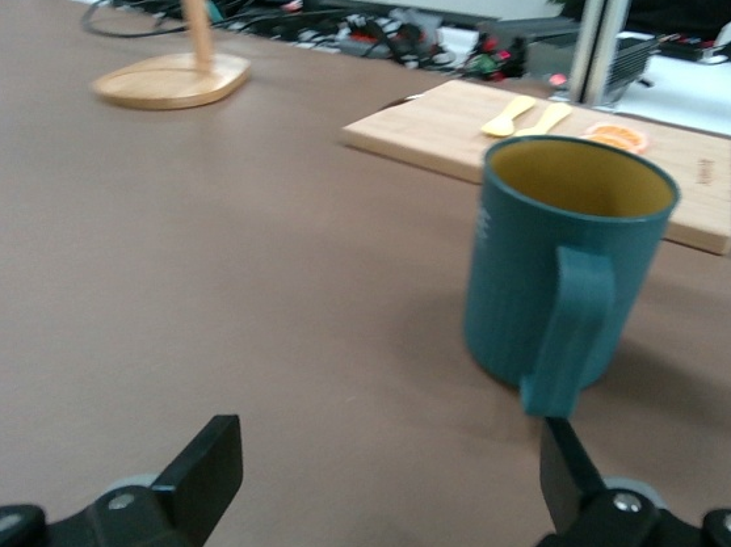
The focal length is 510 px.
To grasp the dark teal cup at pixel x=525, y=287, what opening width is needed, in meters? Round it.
0.07 meters
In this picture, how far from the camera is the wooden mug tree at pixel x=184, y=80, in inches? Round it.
23 inches
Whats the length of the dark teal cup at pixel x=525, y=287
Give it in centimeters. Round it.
12 centimeters
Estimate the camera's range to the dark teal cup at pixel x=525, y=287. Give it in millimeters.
208 millimeters
